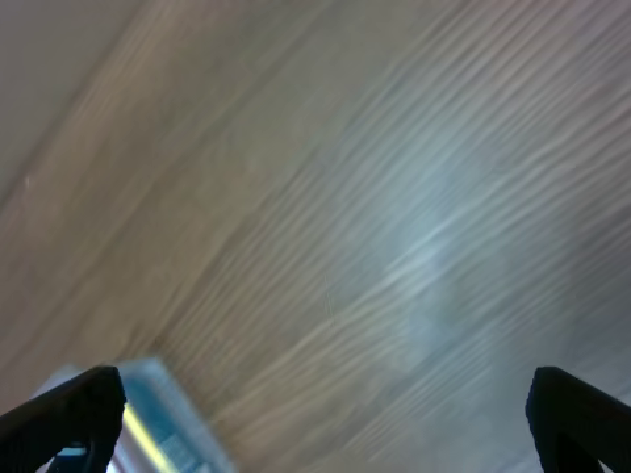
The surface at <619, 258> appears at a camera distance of 0.283 metres.
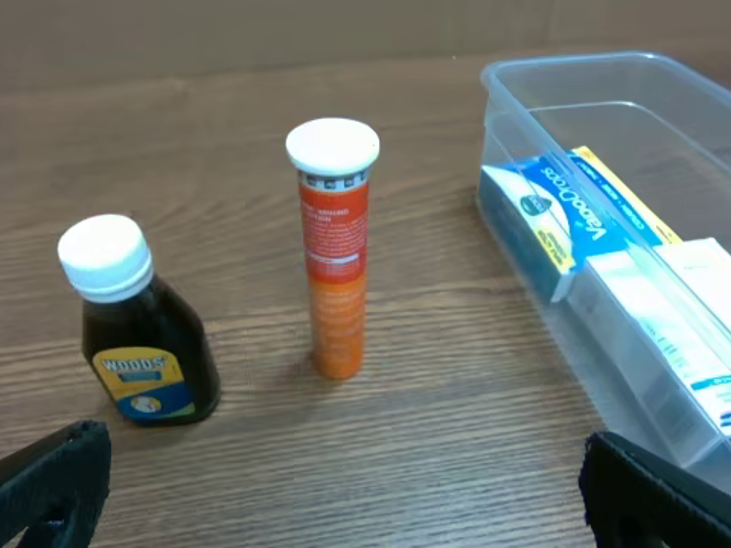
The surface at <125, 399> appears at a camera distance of 0.222 metres.
